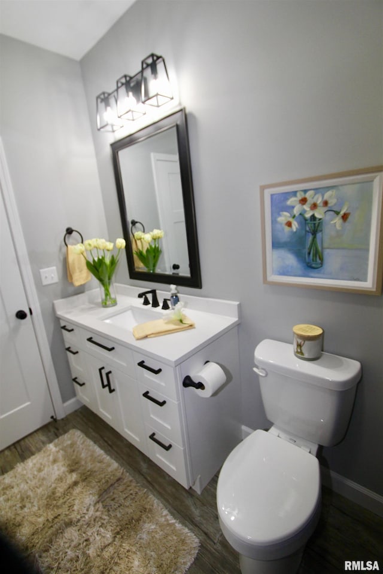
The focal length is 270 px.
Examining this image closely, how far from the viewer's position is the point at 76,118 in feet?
6.39

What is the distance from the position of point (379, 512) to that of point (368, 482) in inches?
5.9

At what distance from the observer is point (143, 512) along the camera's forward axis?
4.41 ft

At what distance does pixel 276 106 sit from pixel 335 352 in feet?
3.58

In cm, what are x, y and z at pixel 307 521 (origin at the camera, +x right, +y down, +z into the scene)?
(37, 75, 85)

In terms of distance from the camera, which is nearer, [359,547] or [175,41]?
[359,547]

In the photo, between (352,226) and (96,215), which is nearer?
(352,226)

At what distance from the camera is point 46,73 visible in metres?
1.77

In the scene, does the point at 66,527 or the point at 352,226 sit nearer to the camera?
the point at 352,226

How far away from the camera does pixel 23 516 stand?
1.37 meters

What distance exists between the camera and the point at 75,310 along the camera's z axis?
6.40 ft

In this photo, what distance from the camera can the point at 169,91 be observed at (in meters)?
1.44

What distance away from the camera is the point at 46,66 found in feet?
5.78

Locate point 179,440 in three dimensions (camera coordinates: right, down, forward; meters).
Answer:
(-0.05, 0.72, 1.25)

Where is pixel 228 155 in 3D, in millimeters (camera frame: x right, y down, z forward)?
(181, -647, 1321)

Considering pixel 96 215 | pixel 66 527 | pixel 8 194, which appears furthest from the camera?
pixel 96 215

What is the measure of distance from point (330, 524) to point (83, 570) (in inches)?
43.8

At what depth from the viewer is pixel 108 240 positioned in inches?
87.2

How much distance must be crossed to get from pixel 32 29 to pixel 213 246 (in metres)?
1.66

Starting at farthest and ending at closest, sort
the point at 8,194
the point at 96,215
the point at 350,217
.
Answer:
the point at 96,215
the point at 8,194
the point at 350,217

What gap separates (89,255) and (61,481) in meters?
1.48

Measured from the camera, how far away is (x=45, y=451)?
176cm

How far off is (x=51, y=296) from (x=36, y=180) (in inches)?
31.0
